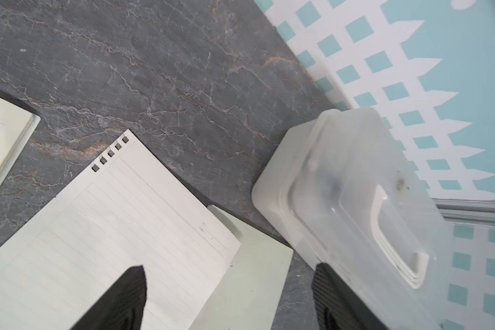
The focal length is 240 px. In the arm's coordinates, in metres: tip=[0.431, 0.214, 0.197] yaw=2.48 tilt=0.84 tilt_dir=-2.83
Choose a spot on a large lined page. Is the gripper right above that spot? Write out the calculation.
Large lined page: pixel (123, 218)
Going straight down, the gripper lands at: (136, 235)
Error right in the picture ≈ -0.013 m
Error up in the picture ≈ 0.015 m
Picture right, in the arm's axes = (cos(yaw), sin(yaw)) = (cos(2.48), sin(2.48)) = (-0.789, 0.614)
Picture up, in the arm's axes = (-sin(yaw), cos(yaw)) = (-0.614, -0.789)
Move = error right · picture right + error up · picture up = -0.013 · (-0.789, 0.614) + 0.015 · (-0.614, -0.789) = (0.001, -0.020) m
Target = tip + move = (0.431, 0.214) + (0.001, -0.020) = (0.432, 0.194) m
Distance to move = √(0.001² + (-0.020)²) = 0.02002 m
Lined up (within 0.02 m)? 0.02002 ≥ 0.02, so no
